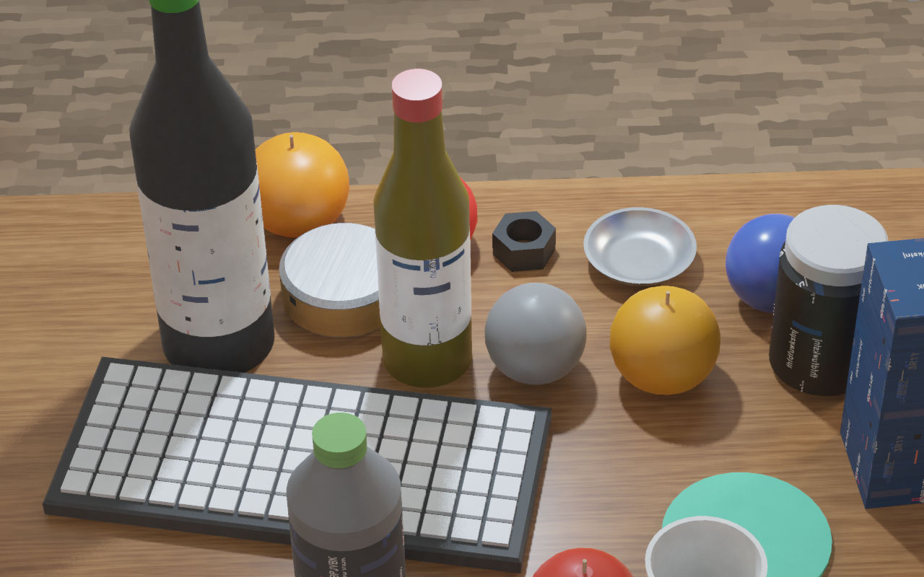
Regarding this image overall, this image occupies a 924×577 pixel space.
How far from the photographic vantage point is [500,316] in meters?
1.455

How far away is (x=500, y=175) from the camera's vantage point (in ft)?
9.287

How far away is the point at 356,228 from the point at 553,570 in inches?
13.60

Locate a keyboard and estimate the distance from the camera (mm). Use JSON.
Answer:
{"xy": [260, 431], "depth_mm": 1443}

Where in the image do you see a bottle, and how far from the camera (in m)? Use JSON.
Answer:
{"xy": [345, 506], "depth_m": 1.255}

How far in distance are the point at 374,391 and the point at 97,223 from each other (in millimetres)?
273

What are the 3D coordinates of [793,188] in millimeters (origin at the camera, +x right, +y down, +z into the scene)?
(239, -72, 1625)

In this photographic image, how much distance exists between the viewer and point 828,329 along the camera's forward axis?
1.427 metres

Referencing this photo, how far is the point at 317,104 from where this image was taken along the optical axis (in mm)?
2939

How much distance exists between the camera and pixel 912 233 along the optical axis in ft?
5.212

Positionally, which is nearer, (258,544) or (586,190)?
(258,544)

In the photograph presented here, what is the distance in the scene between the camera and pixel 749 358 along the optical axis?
150.3 cm

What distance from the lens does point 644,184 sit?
1.631 m

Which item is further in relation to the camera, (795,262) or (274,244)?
(274,244)

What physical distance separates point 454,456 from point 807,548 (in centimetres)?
22.6

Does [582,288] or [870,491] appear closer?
[870,491]

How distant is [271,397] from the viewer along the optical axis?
146.5 centimetres

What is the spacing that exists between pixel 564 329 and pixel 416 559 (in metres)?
0.181

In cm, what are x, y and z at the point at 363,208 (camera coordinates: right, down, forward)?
(-7.1, -5.8, 161.8)
